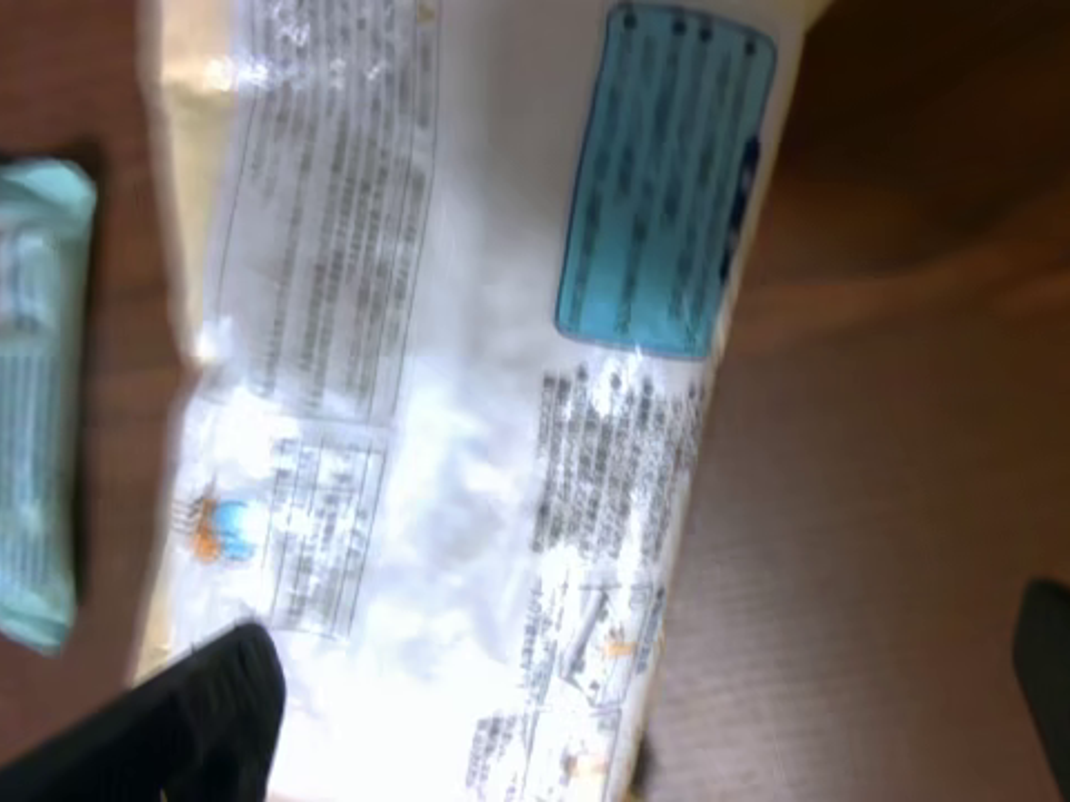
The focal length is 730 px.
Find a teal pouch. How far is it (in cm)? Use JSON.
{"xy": [3, 219], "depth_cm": 16.9}
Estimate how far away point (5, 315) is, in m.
0.168
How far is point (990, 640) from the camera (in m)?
0.189
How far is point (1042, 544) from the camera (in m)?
0.183
